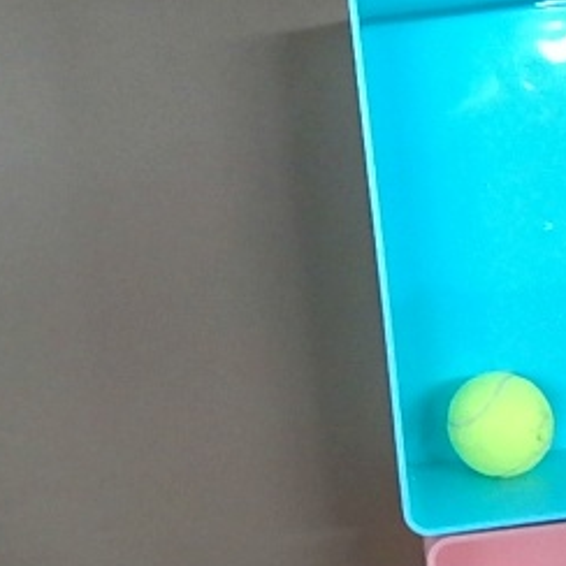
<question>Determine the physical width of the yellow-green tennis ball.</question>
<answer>0.07 meters</answer>
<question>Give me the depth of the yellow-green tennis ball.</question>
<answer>0.56 meters</answer>
